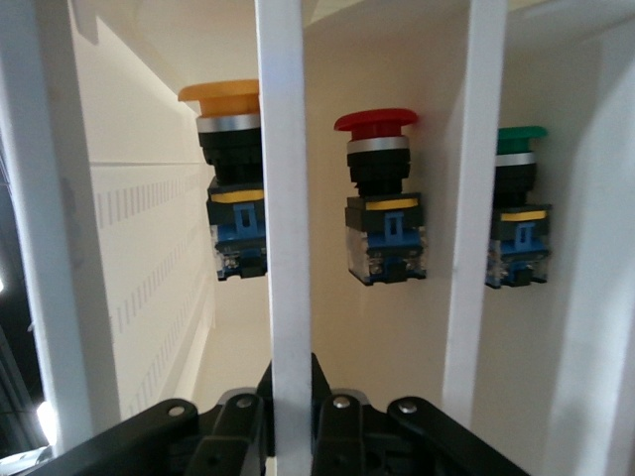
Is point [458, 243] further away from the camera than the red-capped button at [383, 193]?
no
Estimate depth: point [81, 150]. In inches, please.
4.5 inches
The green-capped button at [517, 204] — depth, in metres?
0.188 metres
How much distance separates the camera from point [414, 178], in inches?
6.9 inches
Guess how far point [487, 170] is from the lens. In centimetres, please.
12.9 centimetres
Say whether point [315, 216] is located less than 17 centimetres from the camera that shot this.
no
